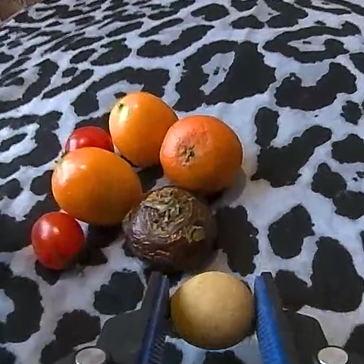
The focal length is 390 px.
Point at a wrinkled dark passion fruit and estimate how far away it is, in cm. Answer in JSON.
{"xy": [168, 229], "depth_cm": 16.3}
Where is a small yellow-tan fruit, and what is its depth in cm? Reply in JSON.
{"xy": [212, 309], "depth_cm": 11.3}
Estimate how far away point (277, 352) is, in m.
0.082
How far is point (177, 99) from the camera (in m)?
0.250
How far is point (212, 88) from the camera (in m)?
0.250
